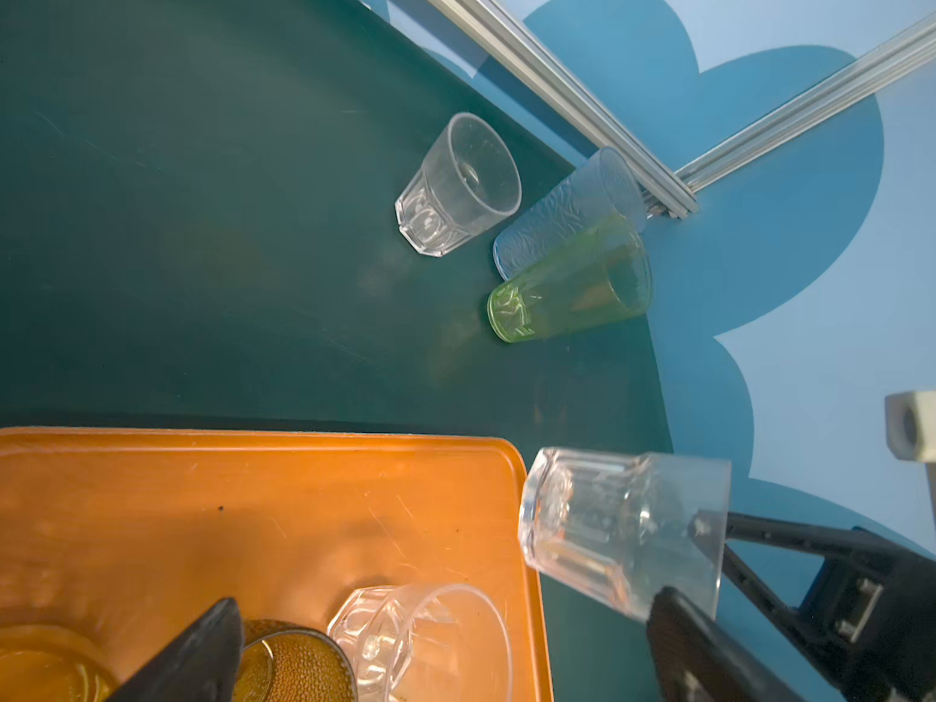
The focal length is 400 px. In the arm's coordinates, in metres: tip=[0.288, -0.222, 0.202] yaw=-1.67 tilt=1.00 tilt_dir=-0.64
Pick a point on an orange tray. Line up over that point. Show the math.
Orange tray: at (94, 532)
Going straight down, the gripper lands at: (233, 569)
Offset right in the picture ≈ -0.065 m
Offset up in the picture ≈ 0.019 m
Picture right, in the arm's axes = (cos(yaw), sin(yaw)) = (cos(-1.67), sin(-1.67)) = (-0.099, -0.995)
Picture up, in the arm's axes = (-sin(yaw), cos(yaw)) = (0.995, -0.099)
Move = offset right × picture right + offset up × picture up = -0.065 × (-0.099, -0.995) + 0.019 × (0.995, -0.099) = (0.025, 0.063) m
Target = tip + move = (0.288, -0.222) + (0.025, 0.063) = (0.313, -0.159) m
Length of the move = √(0.025² + 0.063²) = 0.068 m
Lined up before the move (within 0.02 m)? 0.068 ≥ 0.02, so no
